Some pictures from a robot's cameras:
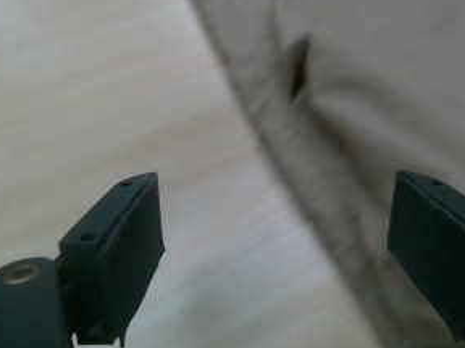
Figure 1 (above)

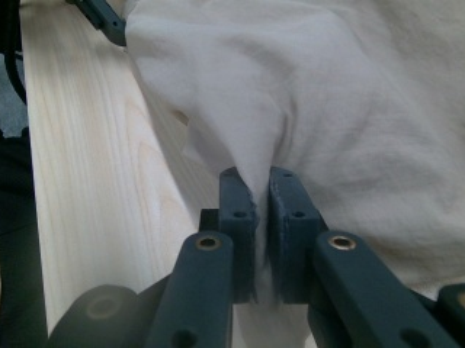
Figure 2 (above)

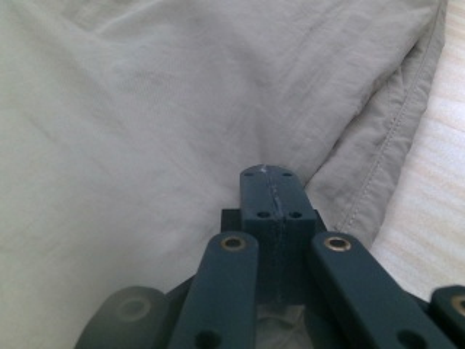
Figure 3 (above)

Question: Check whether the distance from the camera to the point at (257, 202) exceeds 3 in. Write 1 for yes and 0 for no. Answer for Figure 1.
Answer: 1

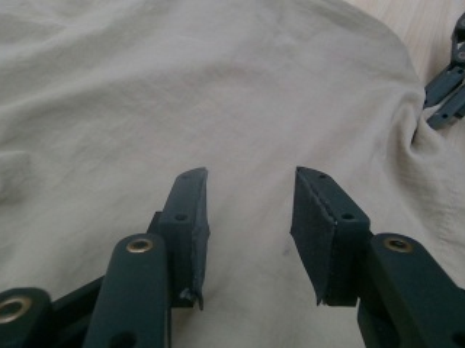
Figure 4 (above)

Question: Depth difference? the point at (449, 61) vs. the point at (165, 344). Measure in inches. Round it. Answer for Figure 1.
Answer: 2 in

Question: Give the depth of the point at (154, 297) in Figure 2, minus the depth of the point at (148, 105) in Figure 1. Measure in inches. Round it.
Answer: -5 in

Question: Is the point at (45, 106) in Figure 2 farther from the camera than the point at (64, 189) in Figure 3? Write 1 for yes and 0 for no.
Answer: 1

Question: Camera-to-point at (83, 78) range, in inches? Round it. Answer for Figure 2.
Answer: 9 in

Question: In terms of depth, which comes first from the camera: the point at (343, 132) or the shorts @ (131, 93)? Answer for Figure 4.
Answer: the shorts @ (131, 93)

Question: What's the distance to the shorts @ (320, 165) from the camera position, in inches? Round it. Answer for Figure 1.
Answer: 6 in

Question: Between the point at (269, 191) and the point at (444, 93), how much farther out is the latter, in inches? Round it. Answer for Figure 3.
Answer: 2 in

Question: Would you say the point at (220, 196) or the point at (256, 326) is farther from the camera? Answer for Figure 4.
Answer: the point at (220, 196)

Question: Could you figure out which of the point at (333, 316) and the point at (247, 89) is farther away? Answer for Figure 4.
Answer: the point at (247, 89)

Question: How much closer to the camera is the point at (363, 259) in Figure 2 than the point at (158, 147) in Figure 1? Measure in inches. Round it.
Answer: 4 in

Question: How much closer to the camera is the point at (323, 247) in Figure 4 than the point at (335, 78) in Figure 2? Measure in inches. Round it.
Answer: 2 in

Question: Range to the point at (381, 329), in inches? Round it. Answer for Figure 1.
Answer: 5 in

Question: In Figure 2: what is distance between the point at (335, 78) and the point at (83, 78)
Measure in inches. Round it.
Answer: 8 in

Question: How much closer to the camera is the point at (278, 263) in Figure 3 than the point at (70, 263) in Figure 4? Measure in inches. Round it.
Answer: 1 in

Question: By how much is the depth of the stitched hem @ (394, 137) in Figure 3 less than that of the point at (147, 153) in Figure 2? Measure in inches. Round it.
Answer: 3 in

